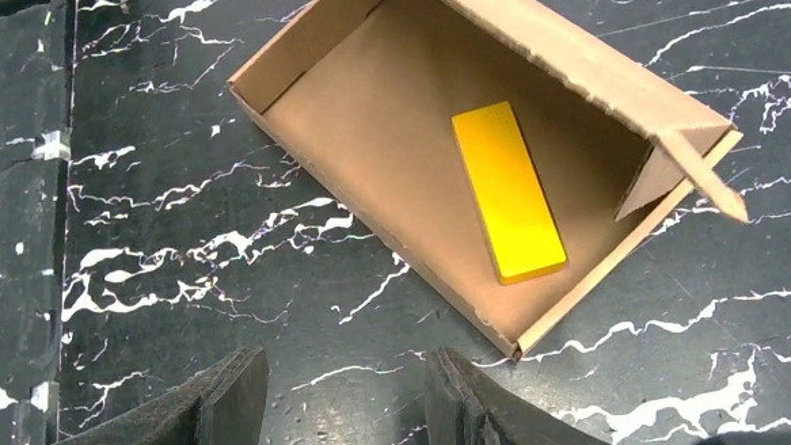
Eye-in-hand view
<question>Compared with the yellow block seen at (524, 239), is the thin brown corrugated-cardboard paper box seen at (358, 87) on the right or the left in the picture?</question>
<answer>Left.</answer>
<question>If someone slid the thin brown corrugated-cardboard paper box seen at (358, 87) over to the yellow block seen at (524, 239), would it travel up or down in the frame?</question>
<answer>Down.</answer>
